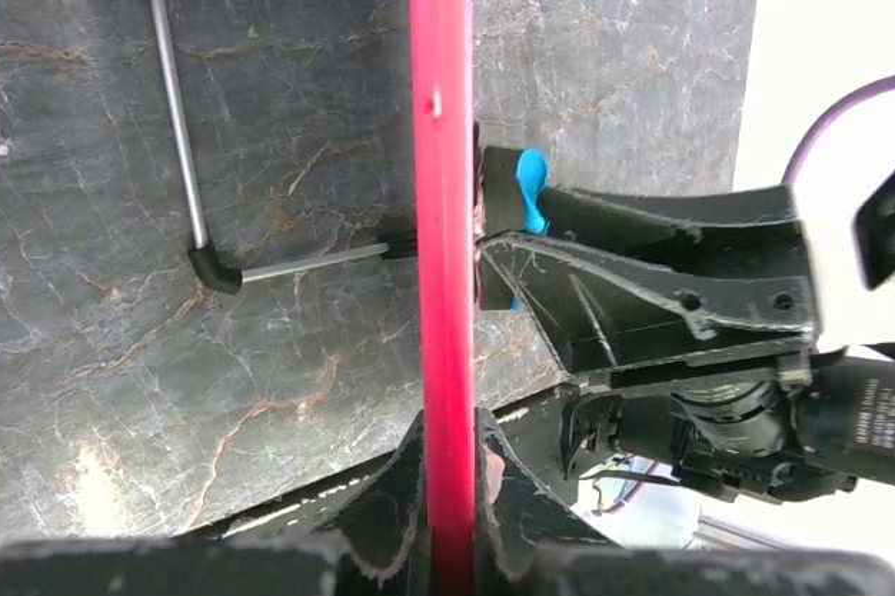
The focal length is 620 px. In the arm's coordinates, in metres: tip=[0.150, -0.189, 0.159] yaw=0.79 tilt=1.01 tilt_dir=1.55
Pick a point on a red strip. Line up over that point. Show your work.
Red strip: at (443, 257)
Going straight down, the gripper lands at: (165, 328)
Error right in the picture ~ -0.053 m (measured in the arm's xy plane; from this camera angle, the point appears right of the landing spot)
Error up in the picture ~ 0.048 m
Picture right, in the arm's axes = (cos(yaw), sin(yaw)) = (cos(0.79), sin(0.79)) = (0.704, 0.710)
Picture up, in the arm's axes = (-sin(yaw), cos(yaw)) = (-0.710, 0.704)
Move = error right * picture right + error up * picture up = -0.053 * (0.704, 0.710) + 0.048 * (-0.710, 0.704) = (-0.071, -0.004) m
Target = tip + move = (0.150, -0.189) + (-0.071, -0.004) = (0.079, -0.193) m
Distance to move = sqrt((-0.071)**2 + (-0.004)**2) = 0.071 m
Lined up before moving (within 0.02 m)? 0.071 >= 0.02, so no
